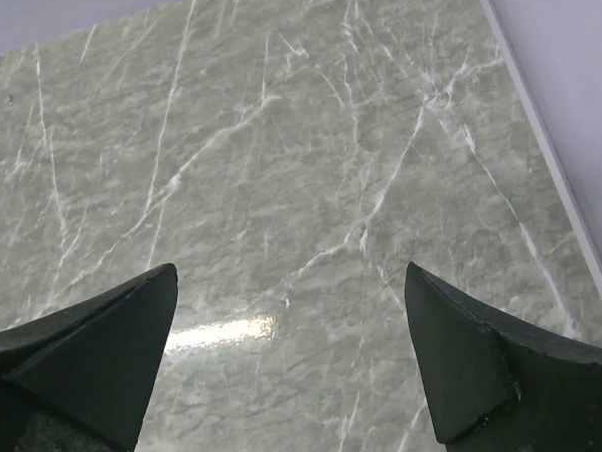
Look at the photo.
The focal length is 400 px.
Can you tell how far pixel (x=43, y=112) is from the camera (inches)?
~20.0 inches
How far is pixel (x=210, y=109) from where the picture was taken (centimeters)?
~45.6 centimeters
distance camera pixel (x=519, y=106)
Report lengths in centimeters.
~38.3 centimeters
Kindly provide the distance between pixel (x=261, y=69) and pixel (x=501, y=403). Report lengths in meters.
~0.448 meters
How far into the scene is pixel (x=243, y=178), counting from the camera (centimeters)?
~42.0 centimeters
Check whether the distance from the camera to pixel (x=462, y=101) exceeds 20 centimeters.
yes
